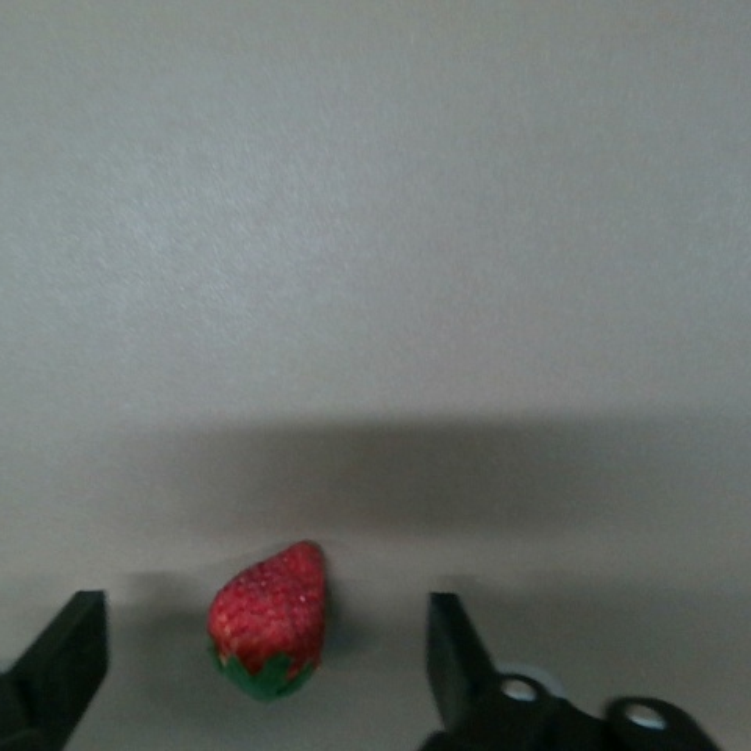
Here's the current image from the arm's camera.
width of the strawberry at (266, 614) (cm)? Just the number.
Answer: 2.9
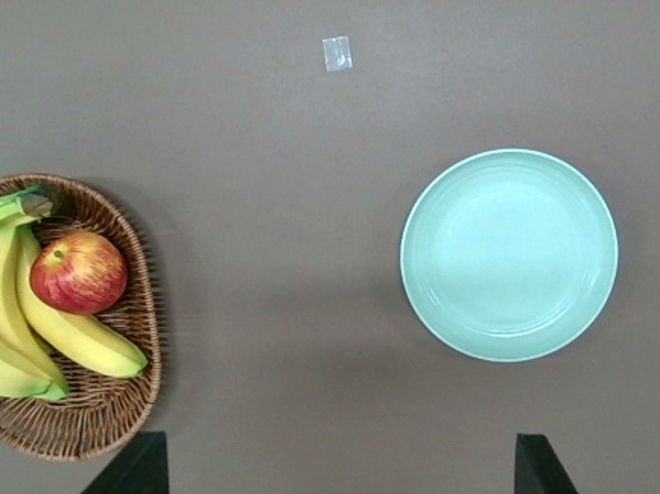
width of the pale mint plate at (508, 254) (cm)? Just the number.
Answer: 19.6
